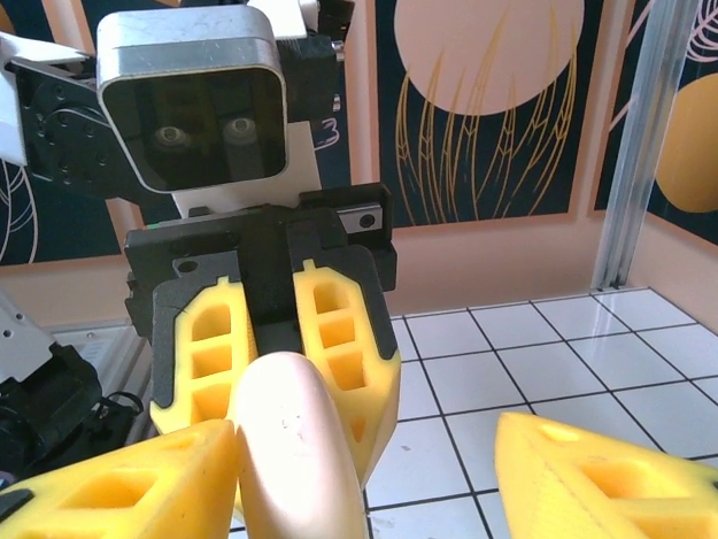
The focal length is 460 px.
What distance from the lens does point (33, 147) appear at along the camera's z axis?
0.722 feet

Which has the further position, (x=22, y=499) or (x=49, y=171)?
(x=49, y=171)

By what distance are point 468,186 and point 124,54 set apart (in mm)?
640

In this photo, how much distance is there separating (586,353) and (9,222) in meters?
0.81

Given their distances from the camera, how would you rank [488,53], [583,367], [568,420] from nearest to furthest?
[568,420]
[583,367]
[488,53]

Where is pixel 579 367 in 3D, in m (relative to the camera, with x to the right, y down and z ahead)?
(0.277, 0.122, 0.567)

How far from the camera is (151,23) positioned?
0.343ft

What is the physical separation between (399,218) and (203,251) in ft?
1.86

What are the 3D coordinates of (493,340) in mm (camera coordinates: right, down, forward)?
(185, 98, 624)

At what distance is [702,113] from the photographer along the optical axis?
59.7 cm

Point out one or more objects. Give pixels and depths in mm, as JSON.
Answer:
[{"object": "case", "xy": [293, 441], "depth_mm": 88}]

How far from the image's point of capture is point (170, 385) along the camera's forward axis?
118mm

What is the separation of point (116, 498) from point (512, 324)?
2.100 feet

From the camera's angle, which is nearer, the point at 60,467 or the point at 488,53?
the point at 60,467

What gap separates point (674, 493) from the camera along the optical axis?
0.06 m

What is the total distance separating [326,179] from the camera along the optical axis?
662mm

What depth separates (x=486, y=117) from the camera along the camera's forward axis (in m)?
0.65

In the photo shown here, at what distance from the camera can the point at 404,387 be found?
1.809 ft
